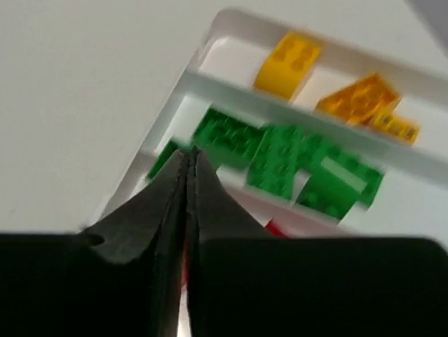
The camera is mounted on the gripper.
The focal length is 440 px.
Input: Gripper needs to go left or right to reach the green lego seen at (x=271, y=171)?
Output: right
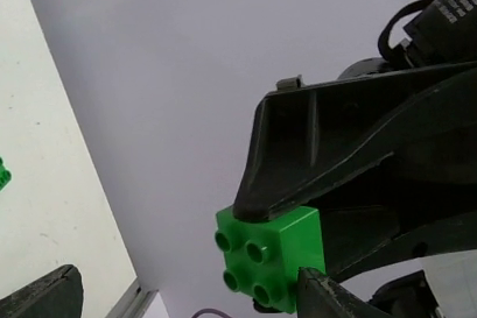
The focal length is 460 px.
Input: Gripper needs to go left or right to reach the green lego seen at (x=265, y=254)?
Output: right
